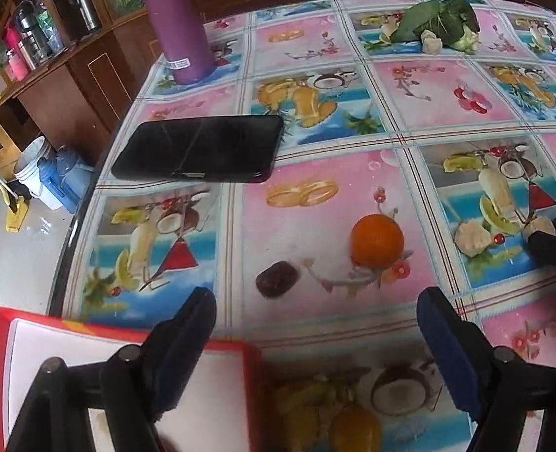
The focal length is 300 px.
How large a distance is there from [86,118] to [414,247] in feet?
4.964

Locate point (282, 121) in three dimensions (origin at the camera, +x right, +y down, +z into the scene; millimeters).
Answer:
(3, -95, 268)

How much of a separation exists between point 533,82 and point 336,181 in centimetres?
31.6

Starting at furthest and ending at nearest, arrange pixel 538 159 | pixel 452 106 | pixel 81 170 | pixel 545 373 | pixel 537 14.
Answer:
pixel 81 170, pixel 537 14, pixel 452 106, pixel 538 159, pixel 545 373

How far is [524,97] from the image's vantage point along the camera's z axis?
0.785 feet

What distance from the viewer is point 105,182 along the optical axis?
276 mm

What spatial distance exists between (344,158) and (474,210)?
0.365ft

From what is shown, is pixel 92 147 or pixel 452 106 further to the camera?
pixel 92 147

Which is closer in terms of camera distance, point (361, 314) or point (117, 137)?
point (361, 314)

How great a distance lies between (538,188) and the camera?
0.181m

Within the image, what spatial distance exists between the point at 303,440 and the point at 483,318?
0.129 meters

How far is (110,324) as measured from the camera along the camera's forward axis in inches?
7.93

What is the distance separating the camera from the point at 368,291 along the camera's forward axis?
179 mm

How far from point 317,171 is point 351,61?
0.183 m

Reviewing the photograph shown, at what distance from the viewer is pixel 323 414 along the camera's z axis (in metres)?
0.146

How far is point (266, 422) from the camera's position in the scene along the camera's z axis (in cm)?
14.9

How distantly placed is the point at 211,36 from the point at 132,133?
251mm

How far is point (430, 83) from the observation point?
0.274 meters

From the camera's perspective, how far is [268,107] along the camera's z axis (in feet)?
0.976

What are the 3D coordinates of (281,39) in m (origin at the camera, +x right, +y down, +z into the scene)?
(-0.002, -0.272, 0.386)

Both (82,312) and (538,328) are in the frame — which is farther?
(82,312)

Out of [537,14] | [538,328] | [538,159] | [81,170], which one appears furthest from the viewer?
[81,170]

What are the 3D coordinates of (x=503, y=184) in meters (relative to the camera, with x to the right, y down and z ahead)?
(0.179, -0.031, 0.192)
